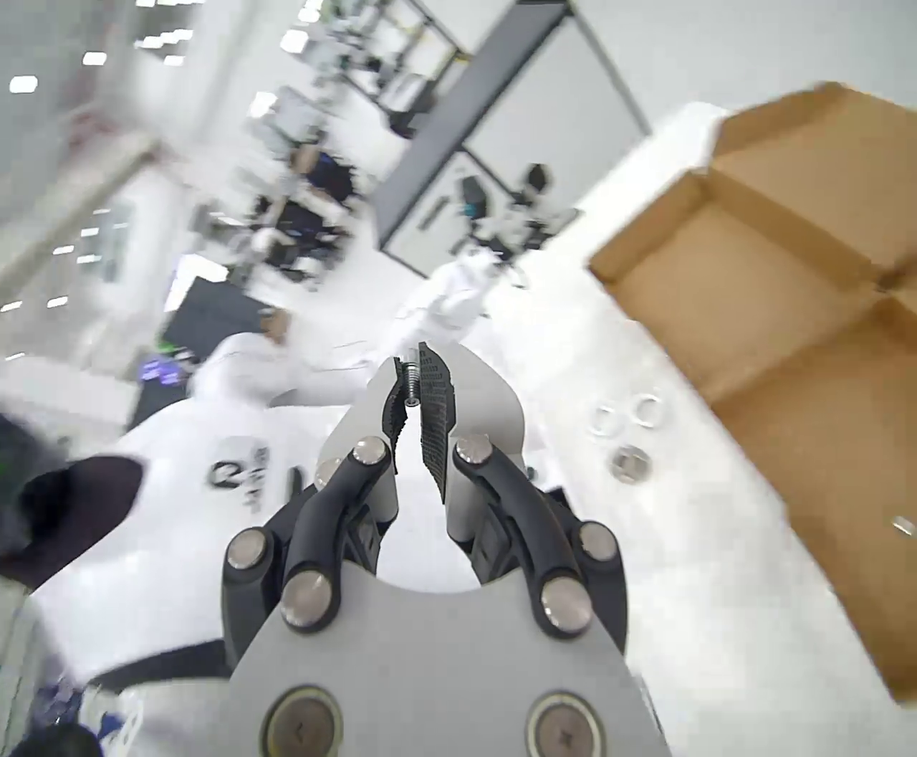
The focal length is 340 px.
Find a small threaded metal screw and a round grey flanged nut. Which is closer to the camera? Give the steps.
Small threaded metal screw: pixel (410, 379), depth ≈ 12.8 cm
Round grey flanged nut: pixel (630, 462), depth ≈ 48.7 cm
Comparison: 12.8 < 48.7
Answer: small threaded metal screw
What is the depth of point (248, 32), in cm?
392.4
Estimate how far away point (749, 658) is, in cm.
33.2
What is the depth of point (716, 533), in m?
0.397
